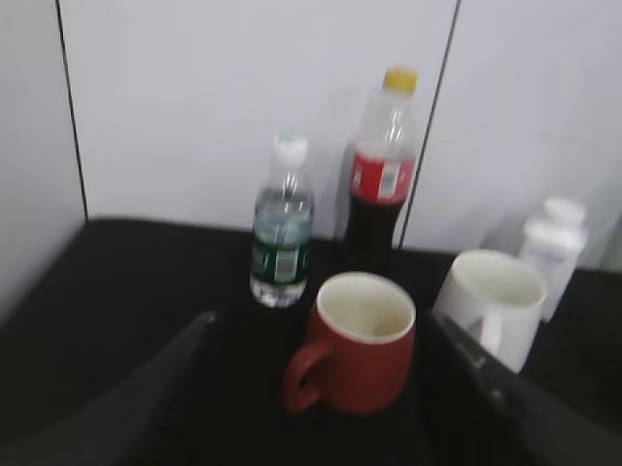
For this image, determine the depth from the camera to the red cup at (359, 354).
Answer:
about 0.345 metres
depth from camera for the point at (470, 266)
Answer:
about 0.455 metres
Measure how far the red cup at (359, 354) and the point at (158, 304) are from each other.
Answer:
about 0.221 metres
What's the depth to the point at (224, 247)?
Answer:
about 0.566 metres
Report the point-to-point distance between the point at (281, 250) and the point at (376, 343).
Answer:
about 0.145 metres
